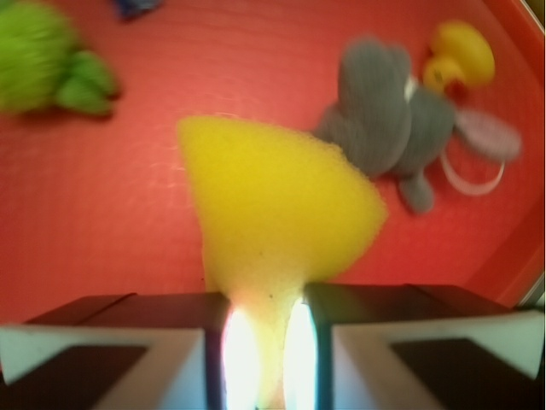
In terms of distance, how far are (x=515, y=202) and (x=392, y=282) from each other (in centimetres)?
8.9

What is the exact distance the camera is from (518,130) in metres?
0.147

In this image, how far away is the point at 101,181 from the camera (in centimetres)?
12.0

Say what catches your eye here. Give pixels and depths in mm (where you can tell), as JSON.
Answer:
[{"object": "yellow rubber duck", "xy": [461, 55], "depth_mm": 116}, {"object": "red tray", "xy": [128, 221], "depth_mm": 122}, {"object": "green sponge", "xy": [278, 201]}, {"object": "grey plush mouse", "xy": [387, 115], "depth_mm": 86}]

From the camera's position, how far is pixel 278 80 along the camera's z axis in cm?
12.8

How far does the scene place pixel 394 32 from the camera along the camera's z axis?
0.136m

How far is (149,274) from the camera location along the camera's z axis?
0.124 metres

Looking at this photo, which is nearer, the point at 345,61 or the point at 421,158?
the point at 345,61

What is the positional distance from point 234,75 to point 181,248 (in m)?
0.081

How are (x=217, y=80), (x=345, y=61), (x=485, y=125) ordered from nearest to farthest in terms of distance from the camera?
(x=345, y=61), (x=485, y=125), (x=217, y=80)

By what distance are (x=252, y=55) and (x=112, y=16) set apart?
6.5cm

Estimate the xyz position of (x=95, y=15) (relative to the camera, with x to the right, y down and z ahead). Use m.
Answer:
(-0.074, -0.087, 0.117)

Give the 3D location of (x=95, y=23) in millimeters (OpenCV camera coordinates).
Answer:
(-73, -83, 117)

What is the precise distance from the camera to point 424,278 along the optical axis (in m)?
0.141

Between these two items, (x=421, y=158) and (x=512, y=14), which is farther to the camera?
(x=512, y=14)

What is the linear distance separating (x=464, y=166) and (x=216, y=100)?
0.132m

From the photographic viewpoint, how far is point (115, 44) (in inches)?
4.67

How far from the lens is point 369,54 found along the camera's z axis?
0.077 m
